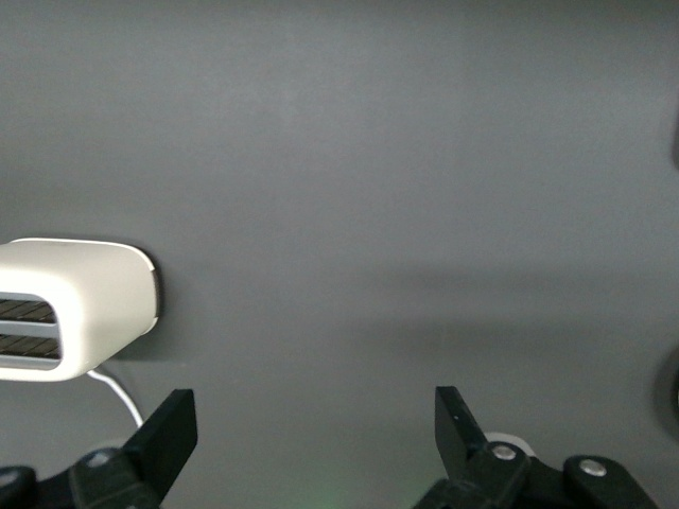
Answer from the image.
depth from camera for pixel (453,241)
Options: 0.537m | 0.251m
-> 0.537m
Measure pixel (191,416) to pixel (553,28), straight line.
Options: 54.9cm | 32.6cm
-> 54.9cm
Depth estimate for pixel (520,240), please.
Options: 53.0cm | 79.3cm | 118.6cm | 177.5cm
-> 53.0cm
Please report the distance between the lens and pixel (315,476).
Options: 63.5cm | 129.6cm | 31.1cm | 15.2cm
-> 63.5cm
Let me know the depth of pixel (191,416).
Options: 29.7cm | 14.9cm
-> 14.9cm
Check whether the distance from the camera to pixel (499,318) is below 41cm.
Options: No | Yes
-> No
